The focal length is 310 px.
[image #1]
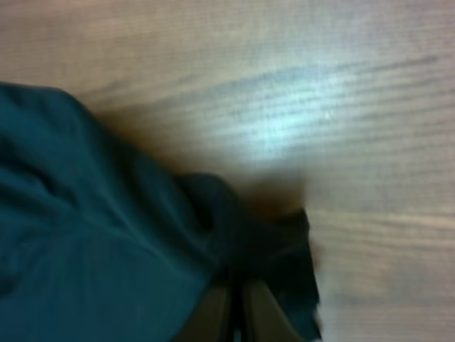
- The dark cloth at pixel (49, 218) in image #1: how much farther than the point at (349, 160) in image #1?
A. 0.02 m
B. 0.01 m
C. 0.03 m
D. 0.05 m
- D
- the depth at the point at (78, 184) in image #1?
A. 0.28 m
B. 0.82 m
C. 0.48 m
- A
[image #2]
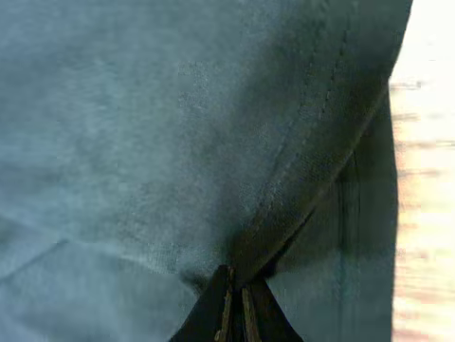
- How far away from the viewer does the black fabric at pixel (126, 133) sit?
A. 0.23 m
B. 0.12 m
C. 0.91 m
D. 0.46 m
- B
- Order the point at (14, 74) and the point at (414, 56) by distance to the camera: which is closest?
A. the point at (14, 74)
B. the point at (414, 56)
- B
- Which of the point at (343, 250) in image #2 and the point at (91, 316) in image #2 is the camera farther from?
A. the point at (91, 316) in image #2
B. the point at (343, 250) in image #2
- A
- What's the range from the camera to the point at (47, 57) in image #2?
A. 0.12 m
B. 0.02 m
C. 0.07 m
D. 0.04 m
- A
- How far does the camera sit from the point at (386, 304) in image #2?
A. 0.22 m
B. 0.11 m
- B
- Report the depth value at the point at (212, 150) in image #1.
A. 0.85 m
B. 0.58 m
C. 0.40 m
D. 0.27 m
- D
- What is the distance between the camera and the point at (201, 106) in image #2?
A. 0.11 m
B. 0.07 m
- A
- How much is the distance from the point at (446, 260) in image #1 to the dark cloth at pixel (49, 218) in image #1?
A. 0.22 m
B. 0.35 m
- B
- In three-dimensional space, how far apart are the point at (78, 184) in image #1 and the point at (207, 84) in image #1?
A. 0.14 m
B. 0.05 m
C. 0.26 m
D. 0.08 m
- A
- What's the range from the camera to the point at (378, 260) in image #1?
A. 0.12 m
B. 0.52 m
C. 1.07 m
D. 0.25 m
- D
